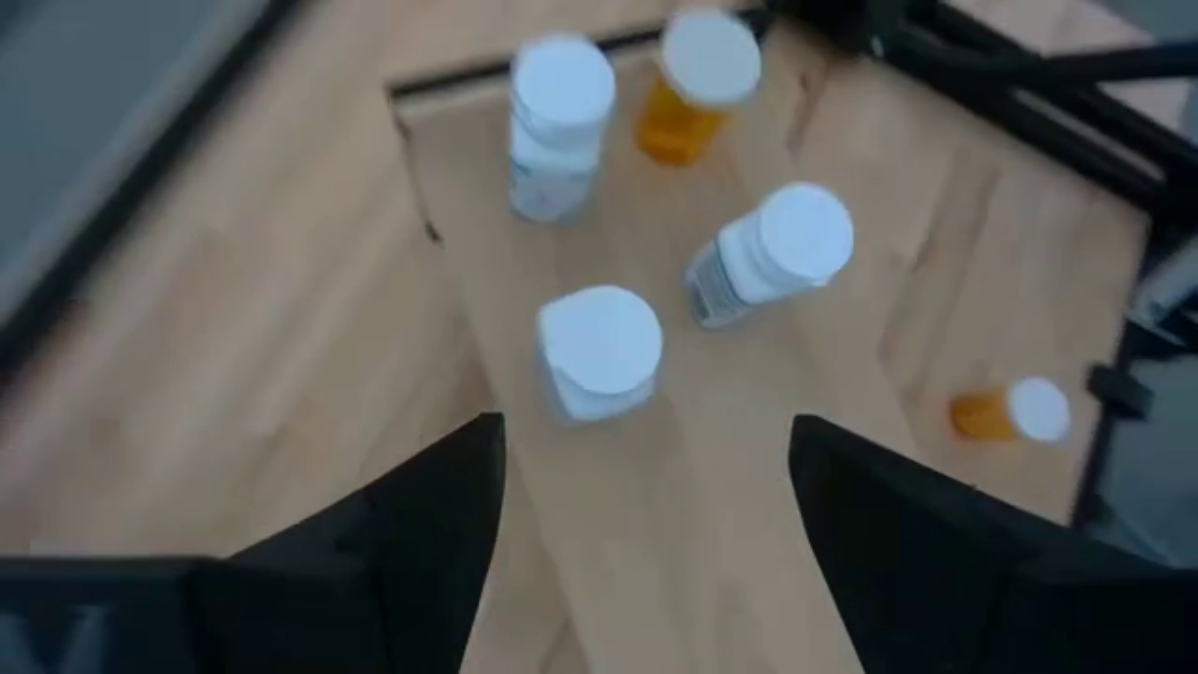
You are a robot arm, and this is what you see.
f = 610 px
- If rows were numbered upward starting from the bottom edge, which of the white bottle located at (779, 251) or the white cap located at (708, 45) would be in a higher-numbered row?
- the white cap
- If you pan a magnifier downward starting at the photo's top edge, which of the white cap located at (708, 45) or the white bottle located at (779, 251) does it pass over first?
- the white cap
